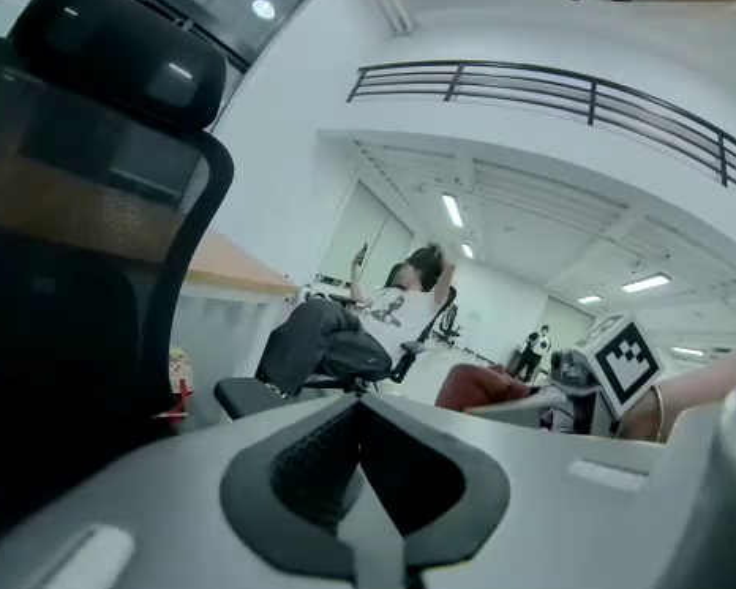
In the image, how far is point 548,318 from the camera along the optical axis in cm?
555.8

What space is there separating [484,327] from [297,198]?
18.733 ft

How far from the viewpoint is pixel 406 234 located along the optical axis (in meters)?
6.403

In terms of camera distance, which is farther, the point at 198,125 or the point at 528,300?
the point at 528,300

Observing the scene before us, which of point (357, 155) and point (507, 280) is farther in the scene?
point (507, 280)

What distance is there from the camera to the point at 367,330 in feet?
3.867

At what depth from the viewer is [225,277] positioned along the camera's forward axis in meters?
0.477

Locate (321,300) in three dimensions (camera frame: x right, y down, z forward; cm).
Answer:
(-19.9, 2.8, 100.7)

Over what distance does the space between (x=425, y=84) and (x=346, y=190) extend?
6.712 feet

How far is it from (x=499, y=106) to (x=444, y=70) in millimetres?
1148

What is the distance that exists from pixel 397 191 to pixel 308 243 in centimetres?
249.3

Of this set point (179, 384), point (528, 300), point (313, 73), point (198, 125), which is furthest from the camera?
point (528, 300)

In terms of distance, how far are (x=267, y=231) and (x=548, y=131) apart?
10.863 ft

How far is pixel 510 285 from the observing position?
6.011 metres

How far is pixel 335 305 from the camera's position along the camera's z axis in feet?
3.388

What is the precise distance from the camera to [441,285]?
1.375 meters

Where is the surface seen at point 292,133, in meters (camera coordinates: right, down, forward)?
(-0.954, -2.068, 2.611)

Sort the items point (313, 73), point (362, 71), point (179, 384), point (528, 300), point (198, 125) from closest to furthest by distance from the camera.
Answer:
point (198, 125), point (179, 384), point (313, 73), point (362, 71), point (528, 300)

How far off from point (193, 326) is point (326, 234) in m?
2.841

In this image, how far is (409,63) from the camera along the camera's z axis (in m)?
2.384

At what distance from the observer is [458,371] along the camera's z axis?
23.1cm

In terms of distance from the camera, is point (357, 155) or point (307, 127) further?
point (357, 155)

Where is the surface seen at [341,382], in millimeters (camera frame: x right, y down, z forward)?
(-158, 548, 1428)
